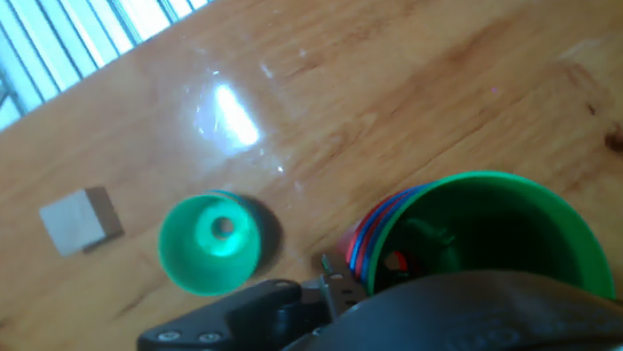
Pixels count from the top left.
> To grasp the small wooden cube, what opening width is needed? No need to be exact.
63 millimeters wide.
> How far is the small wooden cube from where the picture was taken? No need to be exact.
Roughly 482 millimeters from the viewpoint.
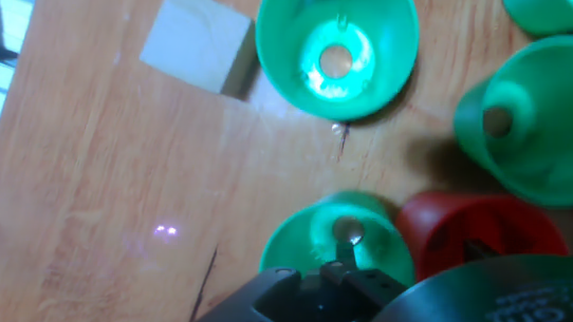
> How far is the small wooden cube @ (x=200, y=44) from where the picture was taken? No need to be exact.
Roughly 266 millimeters from the viewpoint.
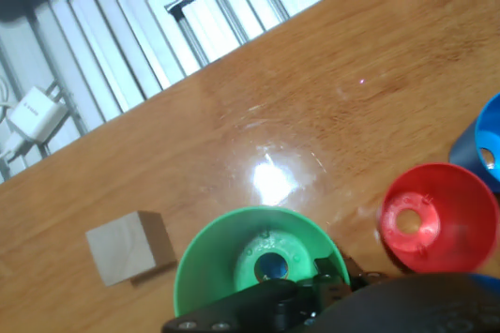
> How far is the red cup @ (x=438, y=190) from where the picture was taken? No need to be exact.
Roughly 346 millimeters from the viewpoint.
